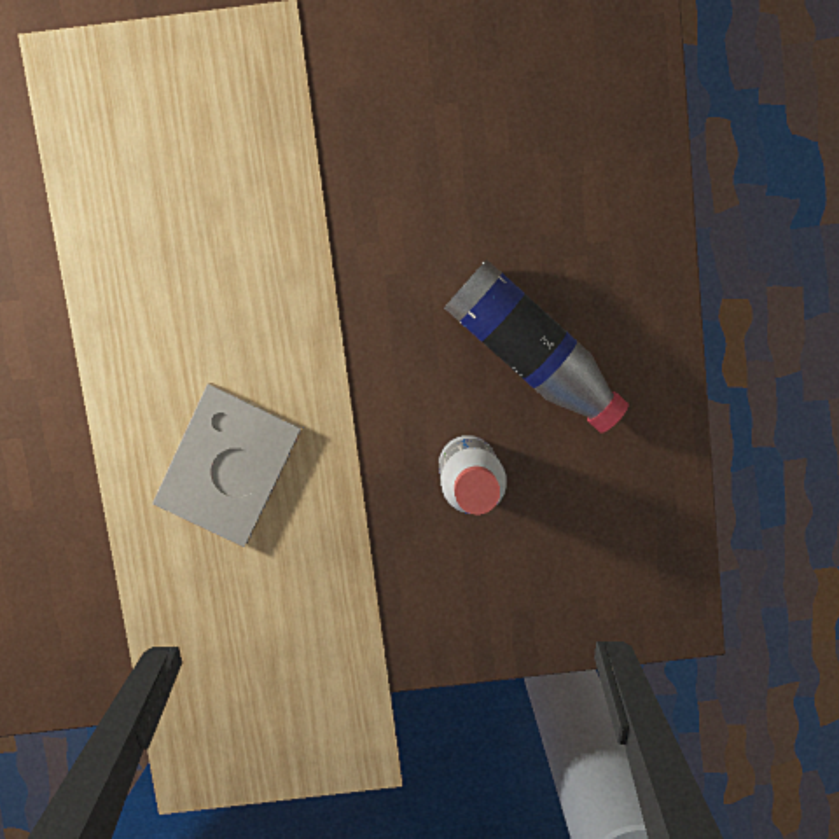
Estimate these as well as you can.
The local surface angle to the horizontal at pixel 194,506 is 0°.
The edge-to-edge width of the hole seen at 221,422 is 0.015m.
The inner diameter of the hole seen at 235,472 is 0.039m.
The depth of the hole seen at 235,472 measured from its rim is 0.003m.
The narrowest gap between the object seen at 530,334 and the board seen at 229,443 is 0.143m.
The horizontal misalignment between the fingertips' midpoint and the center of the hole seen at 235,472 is 0.141m.
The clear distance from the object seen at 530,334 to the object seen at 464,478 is 0.055m.
